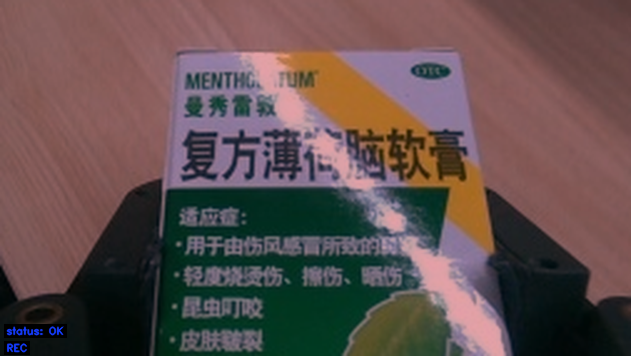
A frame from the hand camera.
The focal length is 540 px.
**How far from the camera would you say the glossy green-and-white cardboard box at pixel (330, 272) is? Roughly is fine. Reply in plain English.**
From the viewpoint of this photo, the glossy green-and-white cardboard box at pixel (330, 272) is 69 millimetres away.

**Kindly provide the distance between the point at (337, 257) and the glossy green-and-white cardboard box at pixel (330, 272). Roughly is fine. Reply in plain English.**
The actual distance between the point at (337, 257) and the glossy green-and-white cardboard box at pixel (330, 272) is close to 2 millimetres.

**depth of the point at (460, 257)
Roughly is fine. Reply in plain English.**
Looking through the camera, the point at (460, 257) is about 72 millimetres away.

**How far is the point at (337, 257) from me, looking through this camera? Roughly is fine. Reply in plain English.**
The point at (337, 257) is at a depth of 70 millimetres.

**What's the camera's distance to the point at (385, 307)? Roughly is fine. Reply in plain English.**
The point at (385, 307) has a depth from the camera of 67 millimetres.

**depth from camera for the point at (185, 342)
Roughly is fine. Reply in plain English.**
The camera sees the point at (185, 342) at a depth of 64 millimetres.

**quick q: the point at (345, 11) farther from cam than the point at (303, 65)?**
yes

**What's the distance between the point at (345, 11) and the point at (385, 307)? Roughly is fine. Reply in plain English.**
Between the point at (345, 11) and the point at (385, 307), the distance is 132 millimetres.

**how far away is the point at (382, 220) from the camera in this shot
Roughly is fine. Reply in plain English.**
The point at (382, 220) has a depth from the camera of 73 millimetres.

